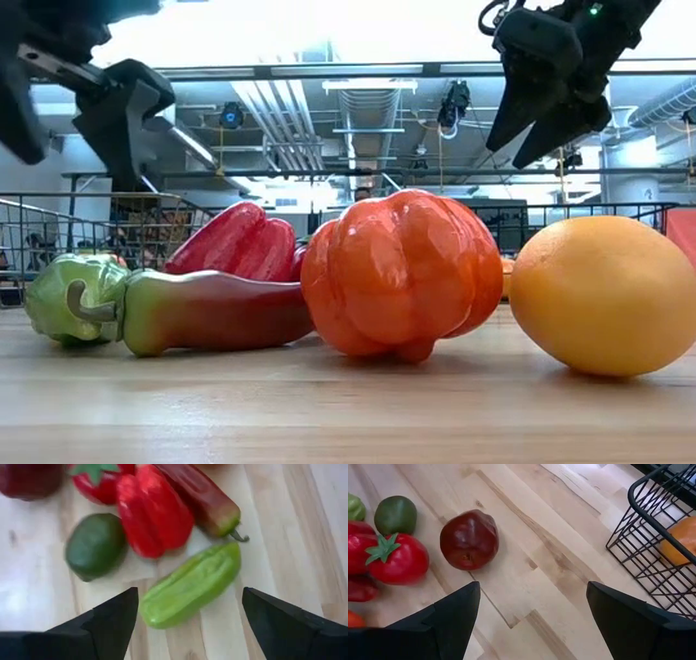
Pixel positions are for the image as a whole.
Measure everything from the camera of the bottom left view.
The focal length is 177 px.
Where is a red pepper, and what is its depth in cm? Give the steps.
Location: (153, 513)
Edge pixels: (131, 475), (171, 548)
Span in the image = √((171 - 131)² + (548 - 475)²) = 83 px
Real span ≈ 7.5 cm
Distance = focal length × real span / span in the image = 177 × 7.5 / 83 = 16.0 cm
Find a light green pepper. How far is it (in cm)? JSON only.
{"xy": [190, 586], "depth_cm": 16.1}
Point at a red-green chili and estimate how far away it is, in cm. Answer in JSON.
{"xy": [204, 499], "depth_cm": 17.7}
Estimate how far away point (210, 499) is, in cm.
17.7
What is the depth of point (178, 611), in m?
0.161
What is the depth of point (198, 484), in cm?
18.2
